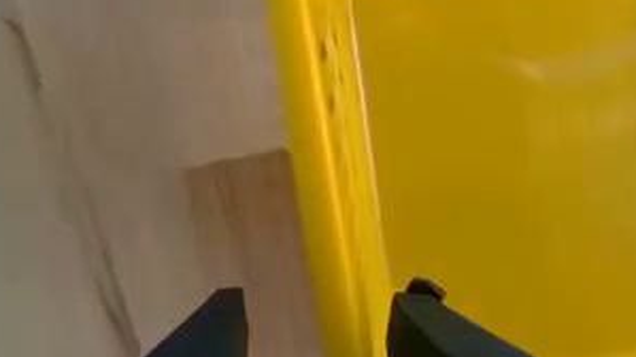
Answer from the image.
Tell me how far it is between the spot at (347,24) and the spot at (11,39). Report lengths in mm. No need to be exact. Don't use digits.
sixty-four millimetres
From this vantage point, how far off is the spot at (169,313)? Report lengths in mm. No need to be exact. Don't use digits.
one hundred forty-five millimetres
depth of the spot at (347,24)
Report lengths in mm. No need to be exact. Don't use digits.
one hundred thirty-four millimetres
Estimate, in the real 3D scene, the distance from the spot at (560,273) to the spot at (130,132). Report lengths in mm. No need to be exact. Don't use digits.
ninety-five millimetres
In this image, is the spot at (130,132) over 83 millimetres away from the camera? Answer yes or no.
yes
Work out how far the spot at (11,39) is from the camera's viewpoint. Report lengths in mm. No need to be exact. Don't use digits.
one hundred twenty-eight millimetres
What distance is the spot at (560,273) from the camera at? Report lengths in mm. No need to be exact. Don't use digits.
one hundred fifty-three millimetres
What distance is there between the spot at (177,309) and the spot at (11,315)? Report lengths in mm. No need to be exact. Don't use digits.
thirty-six millimetres
